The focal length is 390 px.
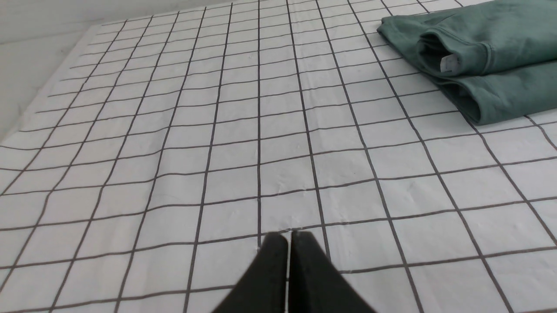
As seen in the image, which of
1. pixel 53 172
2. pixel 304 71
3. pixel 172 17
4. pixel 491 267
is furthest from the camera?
pixel 172 17

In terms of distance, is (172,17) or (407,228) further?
(172,17)

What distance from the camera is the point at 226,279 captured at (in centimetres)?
26.7

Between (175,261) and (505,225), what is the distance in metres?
0.23

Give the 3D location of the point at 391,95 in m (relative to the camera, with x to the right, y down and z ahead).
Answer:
(0.116, -0.069, 0.413)

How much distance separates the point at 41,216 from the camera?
1.118 ft

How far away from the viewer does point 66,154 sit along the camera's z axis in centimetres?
41.2

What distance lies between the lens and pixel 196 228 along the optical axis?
0.31 metres

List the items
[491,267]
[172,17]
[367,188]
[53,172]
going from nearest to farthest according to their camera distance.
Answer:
[491,267] < [367,188] < [53,172] < [172,17]

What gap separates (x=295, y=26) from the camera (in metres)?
0.59

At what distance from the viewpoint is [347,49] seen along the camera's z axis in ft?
1.66

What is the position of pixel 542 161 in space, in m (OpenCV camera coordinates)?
(0.207, 0.000, 0.312)

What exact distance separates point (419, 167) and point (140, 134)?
0.28 metres

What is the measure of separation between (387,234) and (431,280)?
43 mm

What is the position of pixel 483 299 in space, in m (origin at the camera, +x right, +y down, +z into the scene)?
(0.120, 0.082, 0.235)

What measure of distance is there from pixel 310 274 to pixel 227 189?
0.25m

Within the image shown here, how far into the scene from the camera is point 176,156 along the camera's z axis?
0.38m

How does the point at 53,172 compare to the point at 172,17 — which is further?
the point at 172,17

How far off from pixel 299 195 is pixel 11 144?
0.34m

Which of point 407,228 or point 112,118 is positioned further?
point 112,118

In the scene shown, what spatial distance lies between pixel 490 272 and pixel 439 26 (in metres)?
0.28

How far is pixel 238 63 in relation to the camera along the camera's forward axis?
0.52m

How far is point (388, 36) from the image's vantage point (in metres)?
0.50
